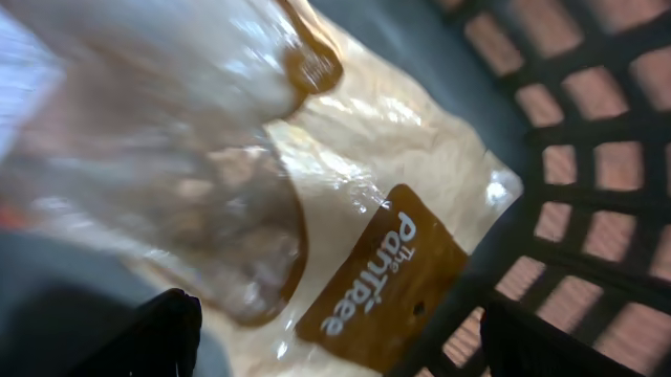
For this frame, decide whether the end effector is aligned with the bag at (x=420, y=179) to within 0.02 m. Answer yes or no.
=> No.
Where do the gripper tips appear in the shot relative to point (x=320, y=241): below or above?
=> Below.
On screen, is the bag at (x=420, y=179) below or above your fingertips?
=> Above.
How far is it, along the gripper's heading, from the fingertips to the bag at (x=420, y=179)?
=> 5.2 cm.
